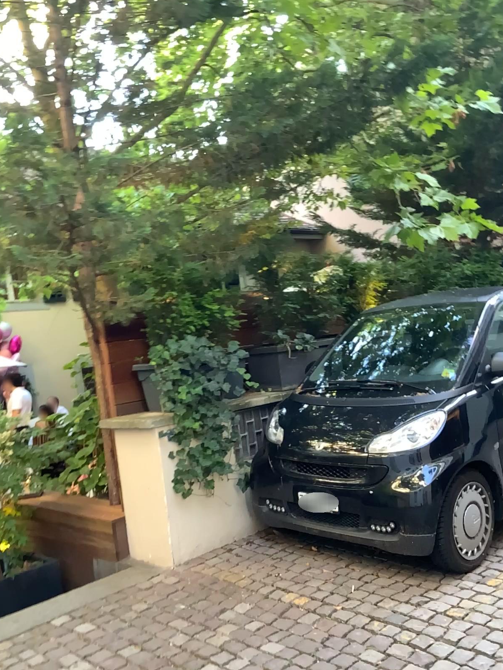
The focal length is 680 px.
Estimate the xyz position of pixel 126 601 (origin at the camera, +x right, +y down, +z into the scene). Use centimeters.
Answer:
(-69, 146, 367)

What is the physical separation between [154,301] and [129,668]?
2.26 metres

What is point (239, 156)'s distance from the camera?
440cm

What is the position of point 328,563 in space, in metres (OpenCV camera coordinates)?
(0.45, 1.33, 3.88)

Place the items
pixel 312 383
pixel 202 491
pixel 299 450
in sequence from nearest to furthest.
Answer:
pixel 299 450
pixel 202 491
pixel 312 383

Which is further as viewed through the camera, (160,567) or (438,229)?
(438,229)

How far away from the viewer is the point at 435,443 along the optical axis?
3.64 m

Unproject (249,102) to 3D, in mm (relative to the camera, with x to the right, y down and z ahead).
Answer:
(-13, -1412, 4148)

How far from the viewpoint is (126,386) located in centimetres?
469

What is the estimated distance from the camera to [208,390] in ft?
14.3

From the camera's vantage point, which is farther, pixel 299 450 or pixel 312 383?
pixel 312 383

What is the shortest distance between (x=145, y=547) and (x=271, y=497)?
2.87ft

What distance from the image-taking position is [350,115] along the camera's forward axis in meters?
4.48

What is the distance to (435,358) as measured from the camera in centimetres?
424

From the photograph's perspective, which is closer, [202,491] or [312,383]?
[202,491]

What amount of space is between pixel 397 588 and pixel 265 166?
268cm

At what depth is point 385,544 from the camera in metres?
3.60

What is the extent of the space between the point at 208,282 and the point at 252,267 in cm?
35

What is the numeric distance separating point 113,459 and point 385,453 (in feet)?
6.38

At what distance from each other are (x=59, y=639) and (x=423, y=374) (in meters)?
2.51

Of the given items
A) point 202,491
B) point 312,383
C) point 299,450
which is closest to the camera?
point 299,450

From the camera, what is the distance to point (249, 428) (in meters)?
4.76

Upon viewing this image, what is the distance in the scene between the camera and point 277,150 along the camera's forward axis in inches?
174
